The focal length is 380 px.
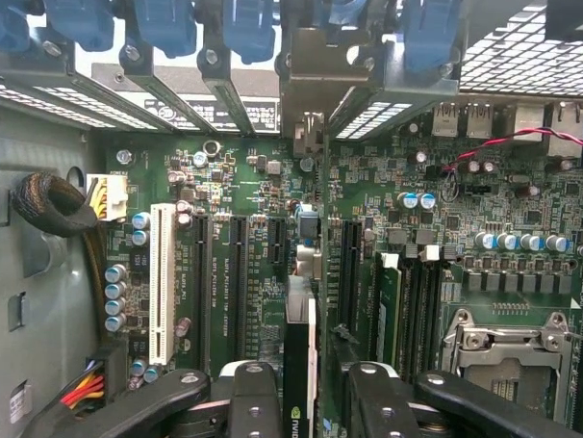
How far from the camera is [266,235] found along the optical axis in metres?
0.211

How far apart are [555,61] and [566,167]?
0.311 ft

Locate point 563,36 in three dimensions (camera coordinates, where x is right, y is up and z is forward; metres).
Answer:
(0.059, 0.040, 0.082)

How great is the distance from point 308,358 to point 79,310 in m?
0.134

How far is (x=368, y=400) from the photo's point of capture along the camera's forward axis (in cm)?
8.9

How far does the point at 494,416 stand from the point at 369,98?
86 mm

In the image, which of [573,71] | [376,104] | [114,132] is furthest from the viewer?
[114,132]

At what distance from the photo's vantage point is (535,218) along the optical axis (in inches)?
8.37

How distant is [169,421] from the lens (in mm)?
88

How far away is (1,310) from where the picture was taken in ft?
0.468

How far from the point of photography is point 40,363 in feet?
0.549

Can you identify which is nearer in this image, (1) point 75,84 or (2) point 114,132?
(1) point 75,84

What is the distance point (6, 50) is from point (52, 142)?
0.277ft

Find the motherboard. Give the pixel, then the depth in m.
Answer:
(258, 176), 0.209 m

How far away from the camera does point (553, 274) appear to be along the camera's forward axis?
0.214 m

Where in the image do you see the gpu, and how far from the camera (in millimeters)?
[299, 370], 135 millimeters

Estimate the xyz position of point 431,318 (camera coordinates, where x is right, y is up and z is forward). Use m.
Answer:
(0.078, -0.056, 0.212)

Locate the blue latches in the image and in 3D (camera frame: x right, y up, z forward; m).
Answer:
(248,24), at (-0.009, 0.043, 0.083)

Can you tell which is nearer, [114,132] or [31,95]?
[31,95]

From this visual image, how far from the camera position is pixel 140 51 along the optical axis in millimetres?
96
